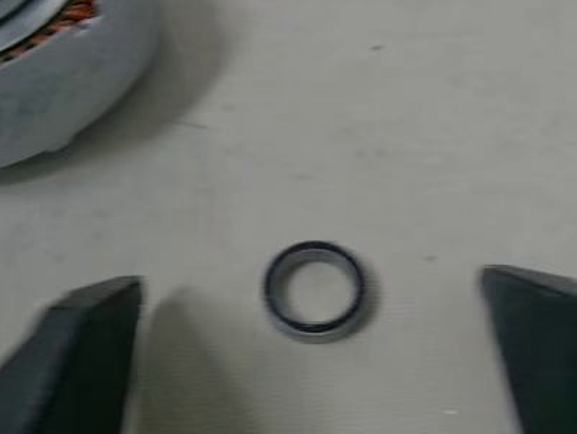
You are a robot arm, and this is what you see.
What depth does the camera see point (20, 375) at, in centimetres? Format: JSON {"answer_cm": 6.3}
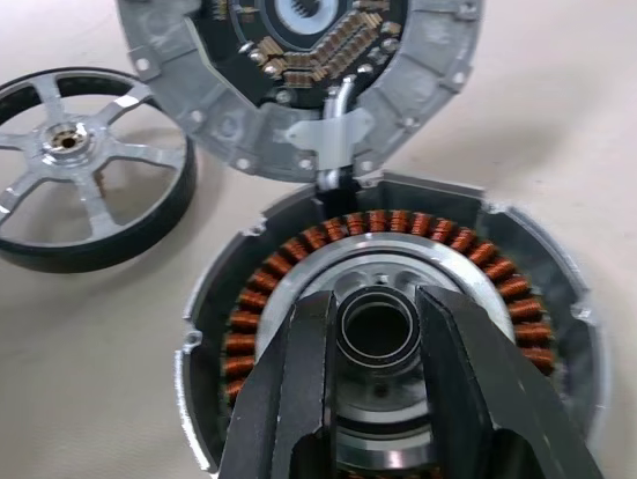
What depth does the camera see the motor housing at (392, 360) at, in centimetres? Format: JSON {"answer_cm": 9.6}
